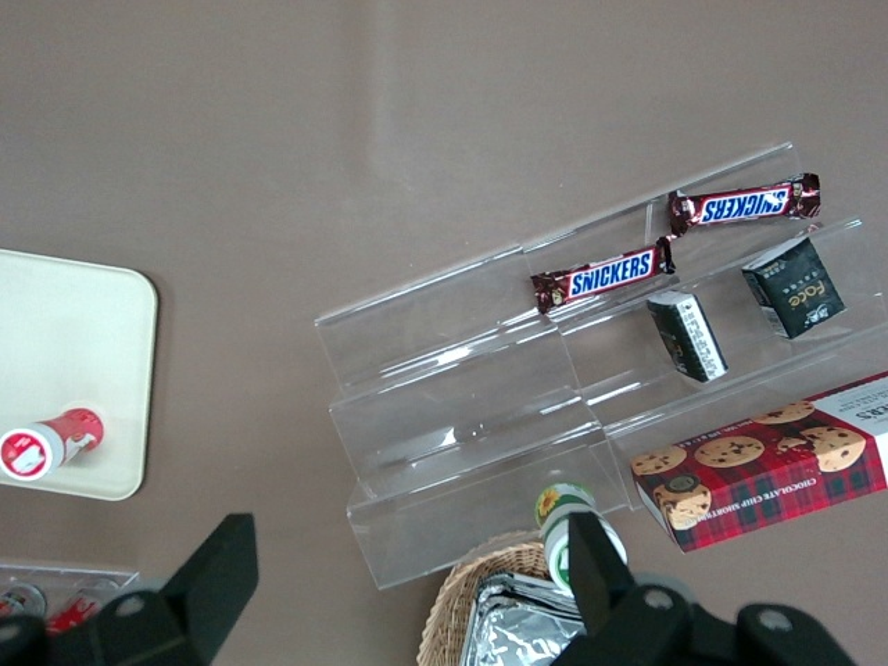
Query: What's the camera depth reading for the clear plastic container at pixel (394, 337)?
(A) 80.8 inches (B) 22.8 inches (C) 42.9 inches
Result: (B)
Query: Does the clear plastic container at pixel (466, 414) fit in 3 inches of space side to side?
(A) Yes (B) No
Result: (B)
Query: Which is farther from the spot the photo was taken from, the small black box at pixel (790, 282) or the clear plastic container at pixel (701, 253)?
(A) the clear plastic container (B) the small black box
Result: (A)
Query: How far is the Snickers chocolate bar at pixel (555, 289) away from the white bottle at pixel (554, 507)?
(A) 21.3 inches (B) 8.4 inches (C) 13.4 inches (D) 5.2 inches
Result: (B)
